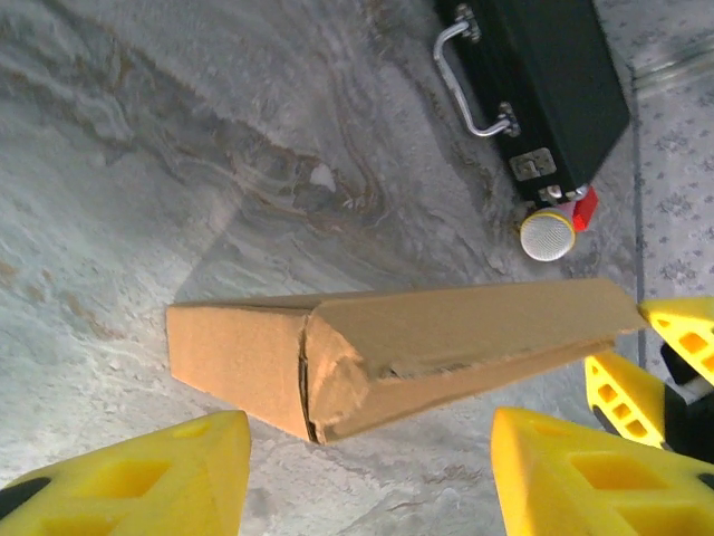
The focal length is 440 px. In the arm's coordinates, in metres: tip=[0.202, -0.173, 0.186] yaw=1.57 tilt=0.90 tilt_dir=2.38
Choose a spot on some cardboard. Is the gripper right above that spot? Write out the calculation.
Cardboard: pixel (326, 367)
Going straight down, the gripper lands at: (146, 375)
Gap right in the image: about 0.010 m
Gap up in the image: about 0.011 m
Image right, in the arm's axes = (cos(yaw), sin(yaw)) = (cos(1.57), sin(1.57)) = (0.001, 1.000)
Image up, in the arm's axes = (-sin(yaw), cos(yaw)) = (-1.000, 0.001)
Move = gap right * image right + gap up * image up = 0.010 * (0.001, 1.000) + 0.011 * (-1.000, 0.001) = (-0.011, 0.010) m
Goal = tip + move = (0.202, -0.173) + (-0.011, 0.010) = (0.191, -0.163) m
Length of the move = sqrt((-0.011)^2 + 0.010^2) = 0.015 m
Lined up (within 0.02 m)? 0.015 < 0.02, so yes
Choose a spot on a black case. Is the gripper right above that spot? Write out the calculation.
Black case: pixel (541, 60)
Going straight down, the gripper lands at: (146, 375)
Gap right in the image: about 0.295 m
Gap up in the image: about 0.267 m
Image right, in the arm's axes = (cos(yaw), sin(yaw)) = (cos(1.57), sin(1.57)) = (0.001, 1.000)
Image up, in the arm's axes = (-sin(yaw), cos(yaw)) = (-1.000, 0.001)
Move = gap right * image right + gap up * image up = 0.295 * (0.001, 1.000) + 0.267 * (-1.000, 0.001) = (-0.267, 0.295) m
Goal = tip + move = (0.202, -0.173) + (-0.267, 0.295) = (-0.065, 0.122) m
Length of the move = sqrt((-0.267)^2 + 0.295^2) = 0.398 m
Lined up (within 0.02 m)? 0.398 >= 0.02, so no
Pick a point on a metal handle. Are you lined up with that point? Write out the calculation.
Metal handle: pixel (464, 27)
Going straight down, the gripper lands at: (146, 375)
Gap right in the image: about 0.232 m
Gap up in the image: about 0.292 m
Image right, in the arm's axes = (cos(yaw), sin(yaw)) = (cos(1.57), sin(1.57)) = (0.001, 1.000)
Image up, in the arm's axes = (-sin(yaw), cos(yaw)) = (-1.000, 0.001)
Move = gap right * image right + gap up * image up = 0.232 * (0.001, 1.000) + 0.292 * (-1.000, 0.001) = (-0.292, 0.232) m
Goal = tip + move = (0.202, -0.173) + (-0.292, 0.232) = (-0.090, 0.059) m
Length of the move = sqrt((-0.292)^2 + 0.232^2) = 0.373 m
Lined up (within 0.02 m)? 0.373 >= 0.02, so no
